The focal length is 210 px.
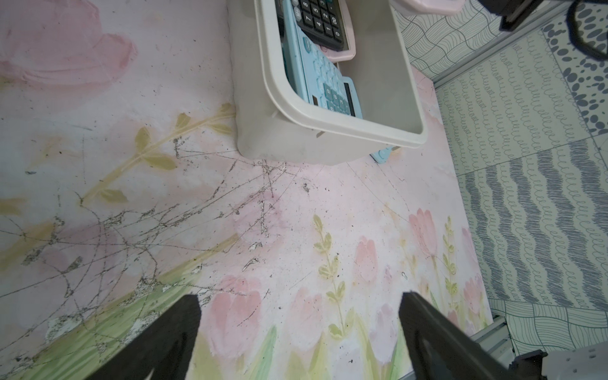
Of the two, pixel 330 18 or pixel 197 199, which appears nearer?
pixel 197 199

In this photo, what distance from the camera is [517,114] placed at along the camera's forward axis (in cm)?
61.5

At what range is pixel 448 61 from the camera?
0.730 metres

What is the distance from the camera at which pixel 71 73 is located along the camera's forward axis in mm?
200

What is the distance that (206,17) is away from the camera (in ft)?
0.980

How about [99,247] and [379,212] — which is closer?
[99,247]

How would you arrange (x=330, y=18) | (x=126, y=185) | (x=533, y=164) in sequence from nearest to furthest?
(x=126, y=185)
(x=330, y=18)
(x=533, y=164)

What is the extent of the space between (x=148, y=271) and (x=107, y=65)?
19.9 centimetres

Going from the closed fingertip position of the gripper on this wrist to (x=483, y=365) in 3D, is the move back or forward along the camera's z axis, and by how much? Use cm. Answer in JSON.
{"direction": "back", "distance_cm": 3.7}

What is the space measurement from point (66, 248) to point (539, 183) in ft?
2.985

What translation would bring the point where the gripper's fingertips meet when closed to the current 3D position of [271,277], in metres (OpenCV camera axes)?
(-0.035, 0.054, 0.162)

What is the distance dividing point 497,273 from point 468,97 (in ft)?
1.728

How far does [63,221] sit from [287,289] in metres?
0.220

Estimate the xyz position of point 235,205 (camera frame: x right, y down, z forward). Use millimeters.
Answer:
(-78, 23, 255)

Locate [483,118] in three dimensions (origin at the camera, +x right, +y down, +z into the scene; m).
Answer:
(0.587, -0.201, 0.683)

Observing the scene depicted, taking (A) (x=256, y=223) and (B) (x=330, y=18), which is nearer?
(A) (x=256, y=223)

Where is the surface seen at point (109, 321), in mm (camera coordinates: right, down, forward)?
(-156, 105, 174)

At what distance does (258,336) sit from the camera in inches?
9.17

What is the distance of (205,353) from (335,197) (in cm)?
24.5

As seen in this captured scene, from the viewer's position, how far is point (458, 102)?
0.748 m

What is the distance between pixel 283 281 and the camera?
26.4 cm

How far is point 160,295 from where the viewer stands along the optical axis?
0.196 metres

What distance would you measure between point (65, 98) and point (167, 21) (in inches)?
5.76

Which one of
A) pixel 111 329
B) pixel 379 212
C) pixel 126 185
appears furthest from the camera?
pixel 379 212

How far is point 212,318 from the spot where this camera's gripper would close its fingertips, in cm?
16.5

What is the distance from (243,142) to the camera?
9.67 inches

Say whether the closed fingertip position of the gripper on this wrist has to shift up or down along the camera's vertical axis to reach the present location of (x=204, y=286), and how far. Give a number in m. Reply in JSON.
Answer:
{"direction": "down", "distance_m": 0.046}
